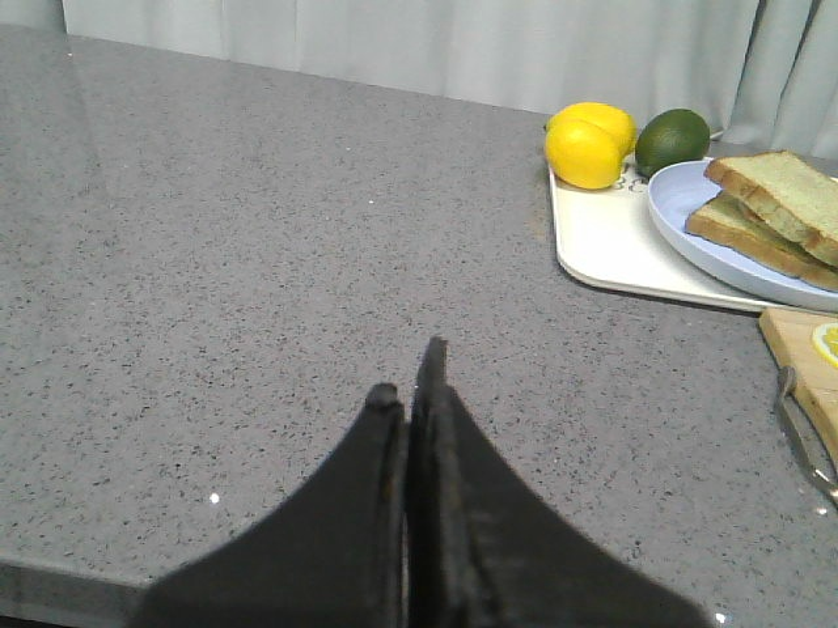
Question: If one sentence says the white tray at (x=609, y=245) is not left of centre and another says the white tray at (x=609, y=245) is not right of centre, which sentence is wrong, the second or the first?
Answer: the second

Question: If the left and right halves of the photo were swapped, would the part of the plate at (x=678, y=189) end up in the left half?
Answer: yes

